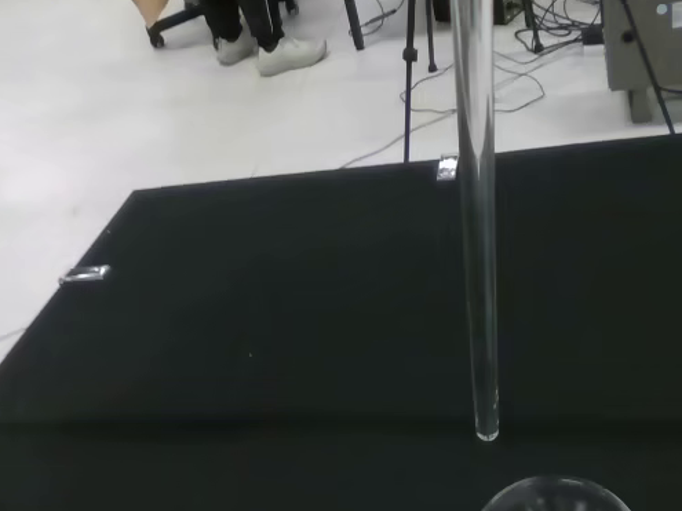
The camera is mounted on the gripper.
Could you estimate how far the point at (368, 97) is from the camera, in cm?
Roughly 252.9 cm.
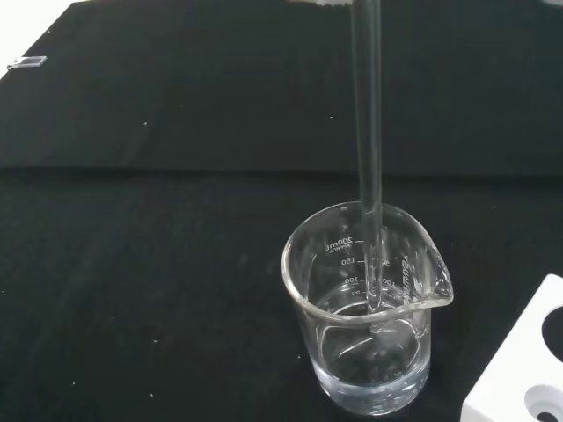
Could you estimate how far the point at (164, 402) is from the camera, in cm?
Roughly 31.1 cm.
